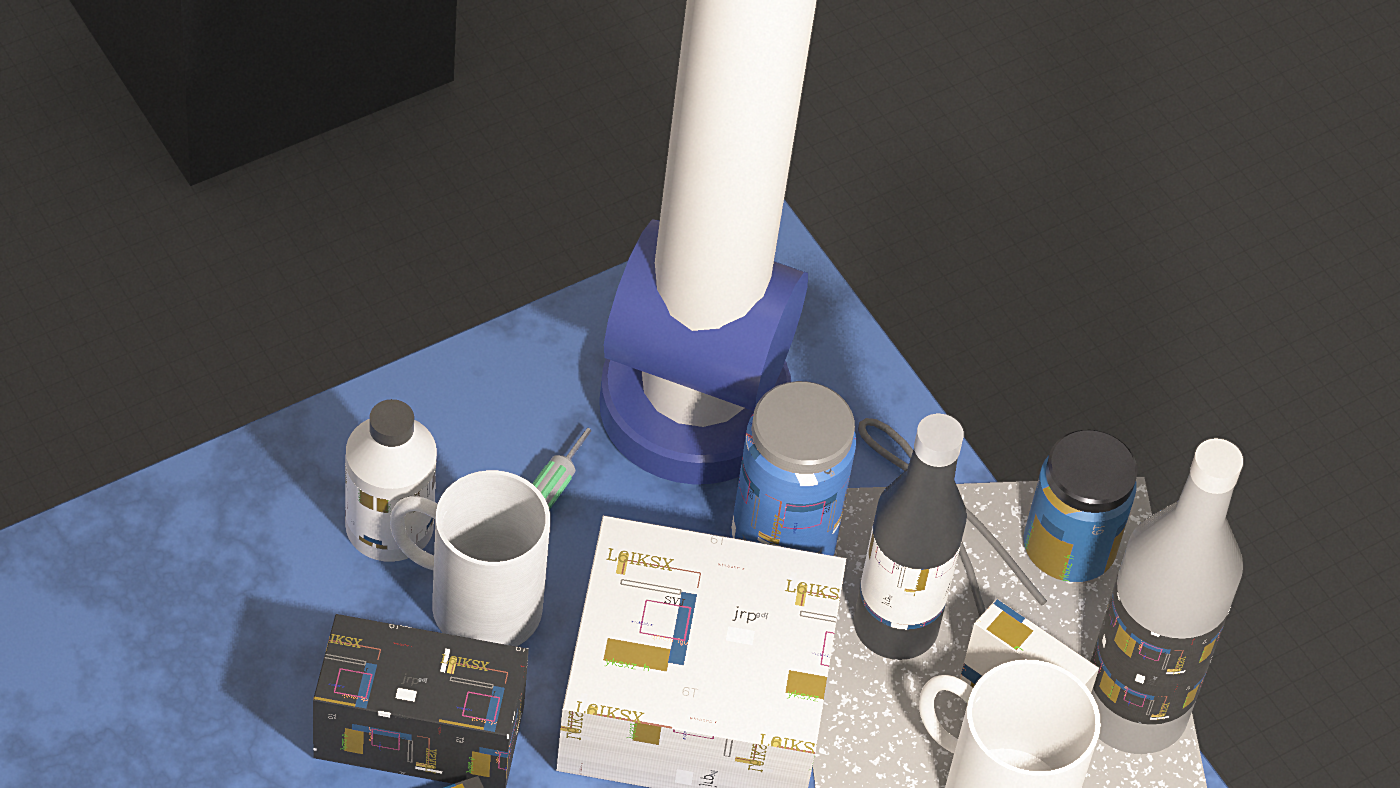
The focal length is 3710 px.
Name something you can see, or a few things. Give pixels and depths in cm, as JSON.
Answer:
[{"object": "jar", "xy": [1081, 506], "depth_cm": 252.6}]

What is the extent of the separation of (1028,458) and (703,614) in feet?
3.741

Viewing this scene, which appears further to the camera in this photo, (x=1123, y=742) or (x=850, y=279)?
(x=850, y=279)

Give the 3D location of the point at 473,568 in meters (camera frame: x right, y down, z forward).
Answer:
(-0.149, 0.115, 2.451)

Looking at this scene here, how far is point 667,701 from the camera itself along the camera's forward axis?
2.426 m

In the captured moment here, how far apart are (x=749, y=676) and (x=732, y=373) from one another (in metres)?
0.219

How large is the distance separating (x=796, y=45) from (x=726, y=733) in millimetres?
452

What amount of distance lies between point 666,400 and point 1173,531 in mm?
416

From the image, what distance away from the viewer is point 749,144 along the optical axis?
2.368 meters

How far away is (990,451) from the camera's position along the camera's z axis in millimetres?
3561

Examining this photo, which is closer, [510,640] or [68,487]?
[510,640]

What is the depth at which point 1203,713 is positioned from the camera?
3.409 m

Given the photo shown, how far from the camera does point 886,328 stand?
363.7 cm

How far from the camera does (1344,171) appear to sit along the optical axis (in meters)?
3.800

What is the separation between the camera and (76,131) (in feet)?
12.135

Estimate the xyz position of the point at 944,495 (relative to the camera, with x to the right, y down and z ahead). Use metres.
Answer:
(0.159, 0.066, 2.421)

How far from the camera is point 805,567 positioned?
2.495 meters
